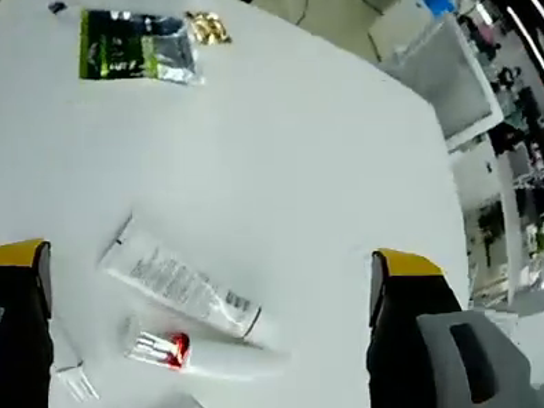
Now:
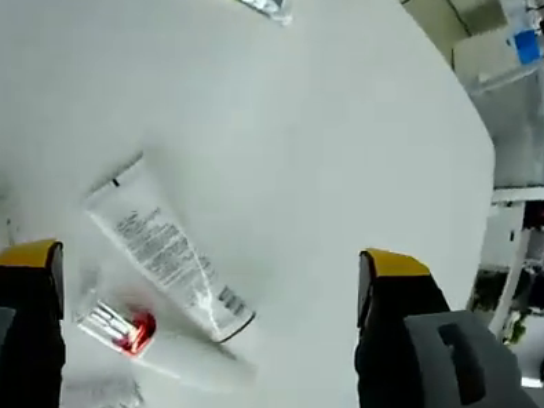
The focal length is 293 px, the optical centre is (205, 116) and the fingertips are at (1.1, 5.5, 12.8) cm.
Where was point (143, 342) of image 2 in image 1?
[184, 355]
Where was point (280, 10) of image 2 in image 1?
[194, 75]
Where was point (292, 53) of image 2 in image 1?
[215, 105]
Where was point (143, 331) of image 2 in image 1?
[181, 345]
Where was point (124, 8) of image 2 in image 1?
[77, 111]
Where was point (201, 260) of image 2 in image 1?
[201, 277]
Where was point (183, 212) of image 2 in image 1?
[178, 248]
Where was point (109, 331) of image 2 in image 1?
[155, 354]
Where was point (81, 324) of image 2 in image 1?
[131, 354]
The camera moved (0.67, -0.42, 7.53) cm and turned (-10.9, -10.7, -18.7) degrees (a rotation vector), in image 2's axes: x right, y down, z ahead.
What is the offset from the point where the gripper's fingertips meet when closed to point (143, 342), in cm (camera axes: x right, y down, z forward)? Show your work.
Match in image 1: (184, 355)
Lens distortion: significant, but it mostly cancels in the depth
Without the rotation = (184, 355) rotated by (10.9, 10.7, 18.7) degrees = (180, 264)
Disparity in y = 264 - 342 = -78 px
Pixels from centre = 264 - 116 = 148 px
Depth = (focal length · move down - pixels from centre · move ahead) / disparity = (293 · (-0.42) - 148 · 7.53) / (-78) = (-123.06 - 1114.44) / (-78) = -1237.5 / (-78) = 15.9 cm
Right of the camera ≈ -4.4 cm
Down from the camera ≈ 16.1 cm
From the fingertips = (right, down, depth) - fingertips = (-4.4, 16.1, 15.9) - (1.1, 5.5, 12.8) = (-5.5, 10.6, 3.1) cm
Between the fingers? no
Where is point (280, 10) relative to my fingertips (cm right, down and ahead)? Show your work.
Match in image 1: (194, 75)
Lens distortion: too large to triangulate
Depth by eye ≈ 27.7 cm
Right of the camera ≈ 7.6 cm
Down from the camera ≈ -10.9 cm
From the fingertips = (right, down, depth) - fingertips = (7.6, -10.9, 27.7) - (1.1, 5.5, 12.8) = (6.5, -16.4, 14.9) cm
Between the fingers? no
